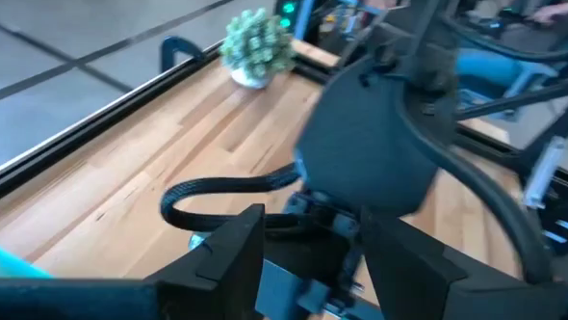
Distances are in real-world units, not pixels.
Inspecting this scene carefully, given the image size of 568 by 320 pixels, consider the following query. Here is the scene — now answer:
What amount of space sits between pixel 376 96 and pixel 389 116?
0.040 feet

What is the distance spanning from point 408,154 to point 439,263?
0.313 ft

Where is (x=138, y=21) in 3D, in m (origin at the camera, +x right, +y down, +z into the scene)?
(-1.265, -1.199, 2.732)

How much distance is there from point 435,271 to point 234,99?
610mm

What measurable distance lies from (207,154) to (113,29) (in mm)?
2617

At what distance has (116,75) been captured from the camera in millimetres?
2146

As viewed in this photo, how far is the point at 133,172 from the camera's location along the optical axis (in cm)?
45.5

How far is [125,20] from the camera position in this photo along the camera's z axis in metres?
2.689

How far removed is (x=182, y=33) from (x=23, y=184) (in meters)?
2.699

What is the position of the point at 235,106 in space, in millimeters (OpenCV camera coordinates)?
(-96, -106, 624)

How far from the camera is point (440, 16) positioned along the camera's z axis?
0.552ft

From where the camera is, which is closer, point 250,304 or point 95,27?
point 250,304

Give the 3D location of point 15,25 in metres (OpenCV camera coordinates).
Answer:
(-1.923, -0.963, 2.274)

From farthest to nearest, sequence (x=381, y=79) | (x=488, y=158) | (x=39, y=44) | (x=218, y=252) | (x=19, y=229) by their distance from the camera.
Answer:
1. (x=39, y=44)
2. (x=488, y=158)
3. (x=19, y=229)
4. (x=381, y=79)
5. (x=218, y=252)

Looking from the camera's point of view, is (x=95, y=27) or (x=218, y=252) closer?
(x=218, y=252)

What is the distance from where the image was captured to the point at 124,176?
0.446 meters

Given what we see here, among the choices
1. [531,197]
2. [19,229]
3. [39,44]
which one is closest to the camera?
[19,229]

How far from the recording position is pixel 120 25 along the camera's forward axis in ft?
8.594

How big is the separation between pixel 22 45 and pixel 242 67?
92.44 inches

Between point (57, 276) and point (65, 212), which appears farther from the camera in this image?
point (65, 212)

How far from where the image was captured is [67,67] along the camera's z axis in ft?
6.845

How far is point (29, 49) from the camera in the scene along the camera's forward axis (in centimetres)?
212.4

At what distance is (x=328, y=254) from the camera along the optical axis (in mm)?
160
